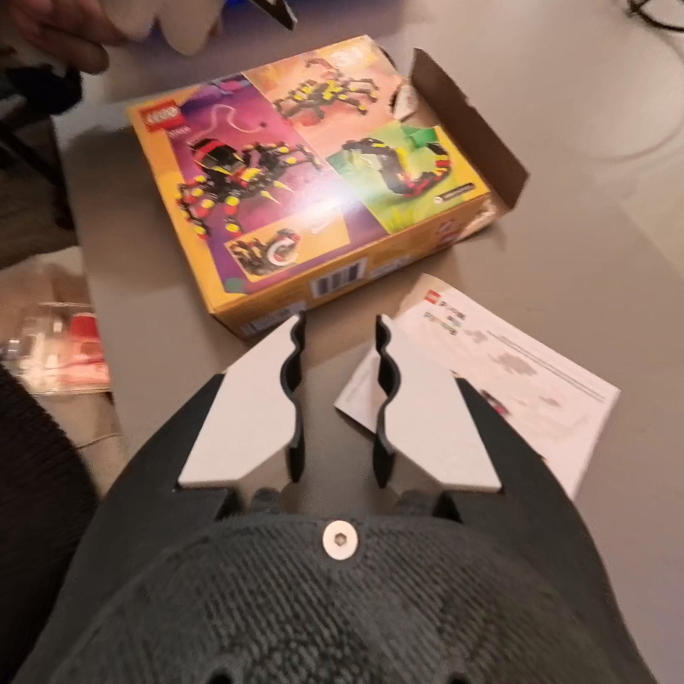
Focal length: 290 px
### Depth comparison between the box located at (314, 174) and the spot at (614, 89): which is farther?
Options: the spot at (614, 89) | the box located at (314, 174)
the spot at (614, 89)

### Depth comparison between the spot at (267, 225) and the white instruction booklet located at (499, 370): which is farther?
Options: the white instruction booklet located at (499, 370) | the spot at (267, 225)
the white instruction booklet located at (499, 370)

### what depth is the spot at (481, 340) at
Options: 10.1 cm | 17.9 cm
17.9 cm

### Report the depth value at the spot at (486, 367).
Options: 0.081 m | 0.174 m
0.174 m

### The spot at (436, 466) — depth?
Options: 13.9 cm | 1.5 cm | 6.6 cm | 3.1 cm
6.6 cm

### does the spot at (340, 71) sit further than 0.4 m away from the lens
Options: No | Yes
No

